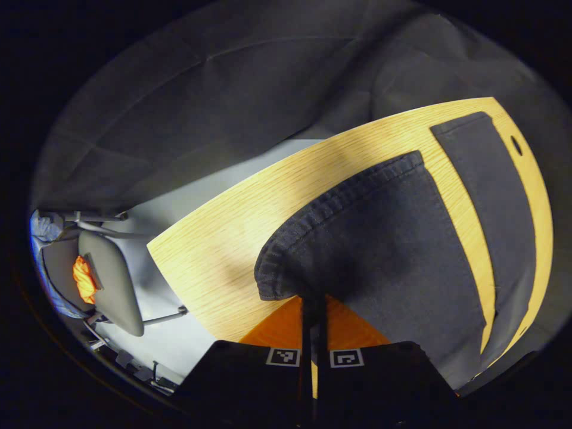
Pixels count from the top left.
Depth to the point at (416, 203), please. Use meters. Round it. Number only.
0.13
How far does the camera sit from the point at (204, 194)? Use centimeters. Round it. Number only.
91
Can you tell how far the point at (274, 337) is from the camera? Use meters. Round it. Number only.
0.08
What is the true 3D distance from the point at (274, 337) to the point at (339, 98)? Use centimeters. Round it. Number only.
80
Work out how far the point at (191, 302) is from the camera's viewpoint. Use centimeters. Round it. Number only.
15
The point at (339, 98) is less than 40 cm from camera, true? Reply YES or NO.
NO
